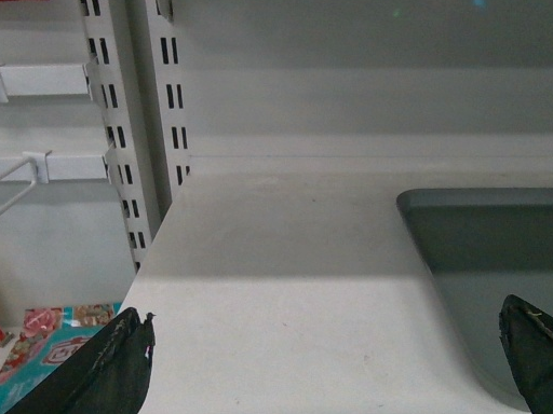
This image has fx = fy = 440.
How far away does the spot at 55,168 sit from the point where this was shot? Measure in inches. ~20.2 in
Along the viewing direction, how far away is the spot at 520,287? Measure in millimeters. ~325 mm
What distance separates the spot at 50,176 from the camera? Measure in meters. ~0.517 m
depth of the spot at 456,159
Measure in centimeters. ~52.2 cm
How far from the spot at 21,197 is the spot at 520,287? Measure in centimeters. ~54.2 cm
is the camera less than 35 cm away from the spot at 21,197 no
